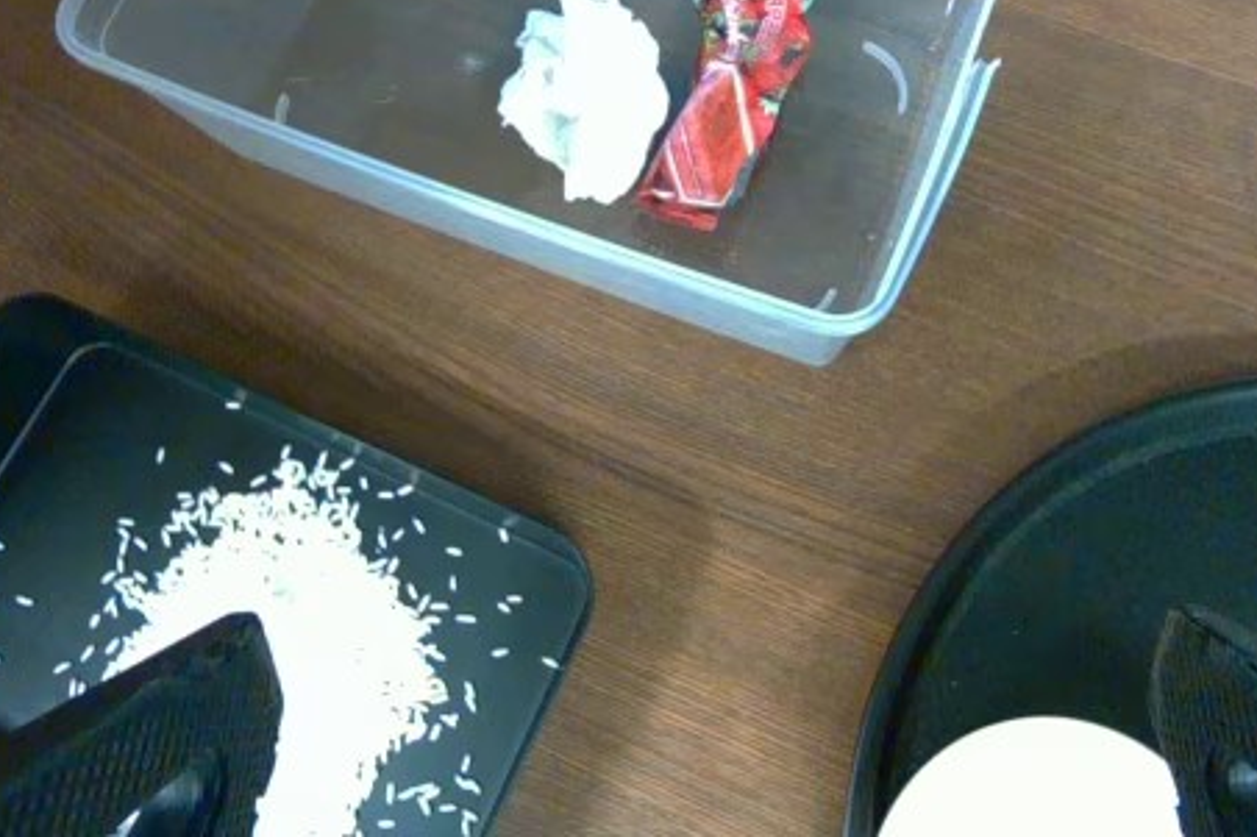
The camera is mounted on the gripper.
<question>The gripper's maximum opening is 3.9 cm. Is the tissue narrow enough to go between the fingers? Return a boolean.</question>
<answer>false</answer>
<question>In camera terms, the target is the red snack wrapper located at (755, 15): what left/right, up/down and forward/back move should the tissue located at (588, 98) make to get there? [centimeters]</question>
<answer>7.0 cm to the right / 4.2 cm up / 2.1 cm forward</answer>
